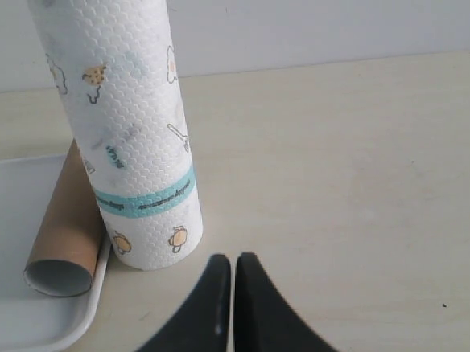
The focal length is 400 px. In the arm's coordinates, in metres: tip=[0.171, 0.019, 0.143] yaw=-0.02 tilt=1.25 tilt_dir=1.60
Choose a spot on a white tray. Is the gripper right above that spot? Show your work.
White tray: pixel (12, 322)
Going straight down, the gripper lands: below the picture
Offset right in the picture ~ -0.194 m
Offset up in the picture ~ 0.098 m
Picture right, in the arm's axes = (cos(yaw), sin(yaw)) = (cos(-0.02), sin(-0.02)) = (1.000, -0.020)
Picture up, in the arm's axes = (-sin(yaw), cos(yaw)) = (0.020, 1.000)
Move = offset right * picture right + offset up * picture up = -0.194 * (1.000, -0.020) + 0.098 * (0.020, 1.000) = (-0.192, 0.102) m
New position = tip + move = (0.171, 0.019) + (-0.192, 0.102) = (-0.021, 0.121) m
Length of the move = sqrt((-0.192)**2 + 0.102**2) = 0.217 m
Lined up (within 0.02 m)? 0.217 >= 0.02, so no
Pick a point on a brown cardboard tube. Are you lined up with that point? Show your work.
Brown cardboard tube: pixel (67, 233)
Going straight down, the gripper lands: below the picture
Offset right in the picture ~ -0.149 m
Offset up in the picture ~ 0.146 m
Picture right, in the arm's axes = (cos(yaw), sin(yaw)) = (cos(-0.02), sin(-0.02)) = (1.000, -0.020)
Picture up, in the arm's axes = (-sin(yaw), cos(yaw)) = (0.020, 1.000)
Move = offset right * picture right + offset up * picture up = -0.149 * (1.000, -0.020) + 0.146 * (0.020, 1.000) = (-0.146, 0.149) m
New position = tip + move = (0.171, 0.019) + (-0.146, 0.149) = (0.025, 0.168) m
Length of the move = sqrt((-0.146)**2 + 0.149**2) = 0.209 m
Lined up (within 0.02 m)? 0.209 >= 0.02, so no
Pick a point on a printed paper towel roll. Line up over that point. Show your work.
Printed paper towel roll: pixel (125, 129)
Going straight down, the gripper lands: below the picture
Offset right in the picture ~ -0.075 m
Offset up in the picture ~ 0.148 m
Picture right, in the arm's axes = (cos(yaw), sin(yaw)) = (cos(-0.02), sin(-0.02)) = (1.000, -0.020)
Picture up, in the arm's axes = (-sin(yaw), cos(yaw)) = (0.020, 1.000)
Move = offset right * picture right + offset up * picture up = -0.075 * (1.000, -0.020) + 0.148 * (0.020, 1.000) = (-0.072, 0.149) m
New position = tip + move = (0.171, 0.019) + (-0.072, 0.149) = (0.099, 0.168) m
Length of the move = sqrt((-0.072)**2 + 0.149**2) = 0.165 m
Lined up before moving (within 0.02 m)? 0.165 >= 0.02, so no
